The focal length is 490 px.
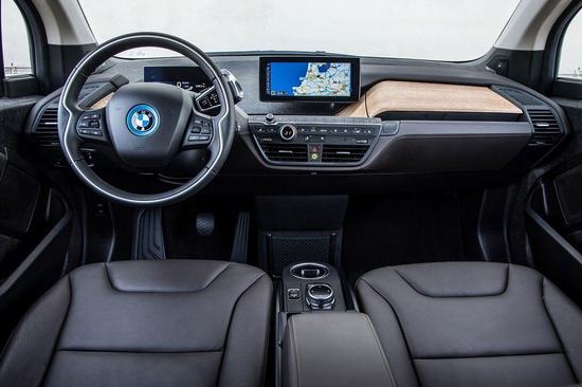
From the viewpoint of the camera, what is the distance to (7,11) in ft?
5.70

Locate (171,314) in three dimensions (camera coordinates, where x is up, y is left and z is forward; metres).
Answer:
(-0.30, 0.30, 1.22)

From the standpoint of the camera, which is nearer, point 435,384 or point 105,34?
point 435,384

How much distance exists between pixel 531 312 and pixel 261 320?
2.32 feet

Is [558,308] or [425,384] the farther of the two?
[558,308]

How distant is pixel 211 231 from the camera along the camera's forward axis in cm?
219

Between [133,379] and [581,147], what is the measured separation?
1.64 meters

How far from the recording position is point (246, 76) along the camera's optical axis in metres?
1.99

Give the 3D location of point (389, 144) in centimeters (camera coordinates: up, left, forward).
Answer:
(17, -35, 170)

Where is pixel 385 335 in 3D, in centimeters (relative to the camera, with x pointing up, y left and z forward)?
(-35, -23, 118)

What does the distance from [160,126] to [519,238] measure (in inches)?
60.4

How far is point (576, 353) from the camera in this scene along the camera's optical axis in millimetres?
1128

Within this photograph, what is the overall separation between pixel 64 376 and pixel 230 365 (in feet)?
1.16

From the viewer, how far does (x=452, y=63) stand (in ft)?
7.18

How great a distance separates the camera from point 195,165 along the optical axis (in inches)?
59.7

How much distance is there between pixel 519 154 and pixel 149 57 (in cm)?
159

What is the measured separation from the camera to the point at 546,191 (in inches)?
72.5

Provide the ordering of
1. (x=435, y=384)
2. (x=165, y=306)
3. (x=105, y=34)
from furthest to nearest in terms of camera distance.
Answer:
1. (x=105, y=34)
2. (x=165, y=306)
3. (x=435, y=384)

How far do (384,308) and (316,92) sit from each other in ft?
2.75

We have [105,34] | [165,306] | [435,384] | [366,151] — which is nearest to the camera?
[435,384]

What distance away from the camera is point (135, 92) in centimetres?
136

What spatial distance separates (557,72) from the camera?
6.66 feet

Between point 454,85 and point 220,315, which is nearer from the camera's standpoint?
point 220,315
